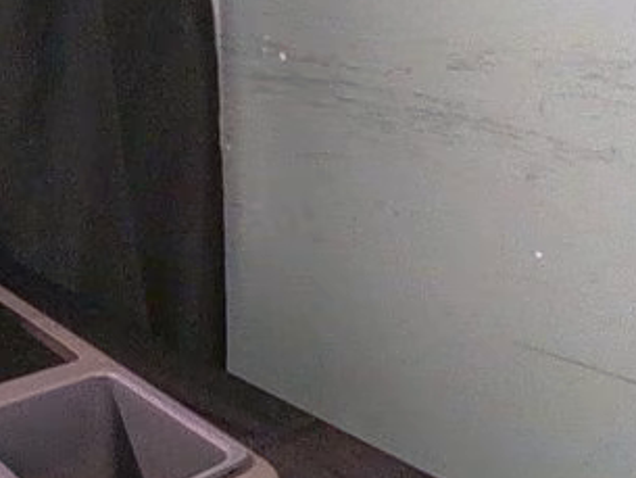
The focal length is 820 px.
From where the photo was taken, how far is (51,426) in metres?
0.23

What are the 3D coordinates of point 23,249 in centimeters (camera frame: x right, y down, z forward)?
(-33.9, 1.2, 94.2)

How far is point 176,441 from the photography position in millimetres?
216

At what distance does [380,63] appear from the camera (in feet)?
2.65

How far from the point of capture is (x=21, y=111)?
35.13 inches

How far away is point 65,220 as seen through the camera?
0.96 meters

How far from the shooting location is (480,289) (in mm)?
789

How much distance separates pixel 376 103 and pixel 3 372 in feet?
2.03

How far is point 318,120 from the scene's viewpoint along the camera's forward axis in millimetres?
880

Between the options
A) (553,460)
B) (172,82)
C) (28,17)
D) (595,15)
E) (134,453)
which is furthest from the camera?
(172,82)

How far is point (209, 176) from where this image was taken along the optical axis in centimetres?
95.5

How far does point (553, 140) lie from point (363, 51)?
218 mm

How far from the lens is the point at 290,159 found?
919mm

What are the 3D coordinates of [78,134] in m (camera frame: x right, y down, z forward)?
(-0.272, -0.118, 0.931)

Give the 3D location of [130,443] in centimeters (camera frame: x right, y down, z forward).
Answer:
(-5.4, 5.9, 23.4)

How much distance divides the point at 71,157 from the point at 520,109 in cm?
50.5

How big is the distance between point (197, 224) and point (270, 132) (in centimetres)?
14.0

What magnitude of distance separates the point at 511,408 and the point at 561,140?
26.7 centimetres

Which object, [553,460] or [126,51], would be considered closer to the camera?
[553,460]

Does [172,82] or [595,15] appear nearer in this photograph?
[595,15]

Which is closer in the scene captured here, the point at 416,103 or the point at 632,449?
the point at 632,449

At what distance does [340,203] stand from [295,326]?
177mm

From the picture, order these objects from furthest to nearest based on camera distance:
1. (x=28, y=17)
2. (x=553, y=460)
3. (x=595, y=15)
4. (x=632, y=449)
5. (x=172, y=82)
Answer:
(x=172, y=82), (x=28, y=17), (x=553, y=460), (x=632, y=449), (x=595, y=15)
